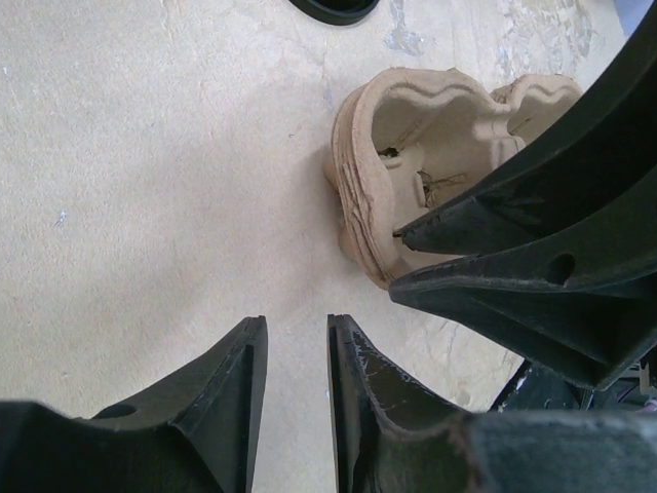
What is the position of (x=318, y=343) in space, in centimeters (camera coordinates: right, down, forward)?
(-0.5, 5.1, 23.4)

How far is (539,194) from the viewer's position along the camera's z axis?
14.3 cm

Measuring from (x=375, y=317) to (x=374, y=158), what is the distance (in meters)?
0.10

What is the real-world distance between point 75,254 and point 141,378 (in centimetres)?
5.7

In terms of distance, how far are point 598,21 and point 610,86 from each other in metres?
0.45

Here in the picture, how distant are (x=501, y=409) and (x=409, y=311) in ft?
0.37

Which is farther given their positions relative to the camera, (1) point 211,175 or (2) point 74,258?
(1) point 211,175

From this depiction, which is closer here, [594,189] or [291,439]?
[594,189]

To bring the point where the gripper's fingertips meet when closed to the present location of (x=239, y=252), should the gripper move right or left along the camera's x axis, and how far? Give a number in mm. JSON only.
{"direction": "left", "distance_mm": 33}

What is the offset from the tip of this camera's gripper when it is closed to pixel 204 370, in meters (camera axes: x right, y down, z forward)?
(-0.017, 0.000, -0.053)

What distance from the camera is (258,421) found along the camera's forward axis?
12.2 cm

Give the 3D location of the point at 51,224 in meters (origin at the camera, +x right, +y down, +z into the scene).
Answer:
(-0.108, -0.009, 0.170)

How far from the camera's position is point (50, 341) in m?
0.17

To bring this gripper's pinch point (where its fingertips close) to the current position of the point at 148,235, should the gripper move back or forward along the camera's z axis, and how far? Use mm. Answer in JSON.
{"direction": "forward", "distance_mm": 42}

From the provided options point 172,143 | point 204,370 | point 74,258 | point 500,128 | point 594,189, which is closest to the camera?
point 204,370

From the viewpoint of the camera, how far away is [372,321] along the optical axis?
0.26 m

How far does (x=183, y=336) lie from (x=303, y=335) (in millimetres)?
62

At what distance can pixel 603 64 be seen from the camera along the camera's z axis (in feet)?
1.51

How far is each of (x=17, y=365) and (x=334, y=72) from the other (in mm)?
211

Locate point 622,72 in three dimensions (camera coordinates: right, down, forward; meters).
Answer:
(0.075, -0.044, 0.113)

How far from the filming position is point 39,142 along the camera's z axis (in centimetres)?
17.0

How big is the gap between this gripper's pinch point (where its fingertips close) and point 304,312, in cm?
8.3

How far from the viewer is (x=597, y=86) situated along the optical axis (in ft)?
0.40

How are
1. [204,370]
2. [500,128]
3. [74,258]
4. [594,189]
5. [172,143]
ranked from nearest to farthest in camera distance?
[204,370] → [594,189] → [74,258] → [172,143] → [500,128]

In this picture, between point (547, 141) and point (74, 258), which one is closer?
point (547, 141)

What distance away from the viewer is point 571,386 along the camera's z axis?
35.3 cm

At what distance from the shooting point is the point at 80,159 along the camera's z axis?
0.582 feet
